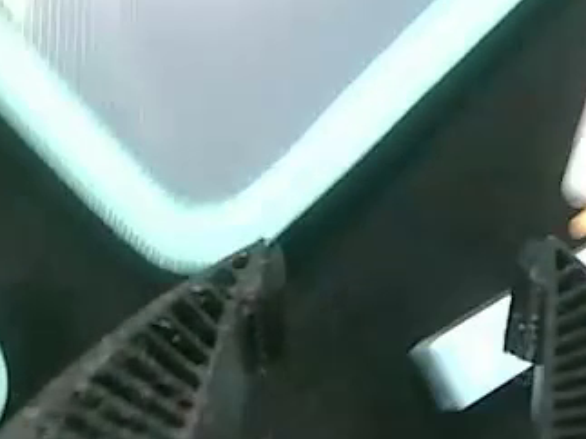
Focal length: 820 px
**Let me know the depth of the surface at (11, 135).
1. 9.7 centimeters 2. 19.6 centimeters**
2. 19.6 centimeters

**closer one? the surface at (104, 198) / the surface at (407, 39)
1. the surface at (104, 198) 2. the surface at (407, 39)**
1. the surface at (104, 198)

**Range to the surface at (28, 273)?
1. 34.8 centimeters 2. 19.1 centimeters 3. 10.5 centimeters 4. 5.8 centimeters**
2. 19.1 centimeters

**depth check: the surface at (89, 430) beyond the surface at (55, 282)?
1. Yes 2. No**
2. No

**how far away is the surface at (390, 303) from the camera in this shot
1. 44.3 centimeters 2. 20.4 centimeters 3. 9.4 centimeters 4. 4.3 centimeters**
2. 20.4 centimeters

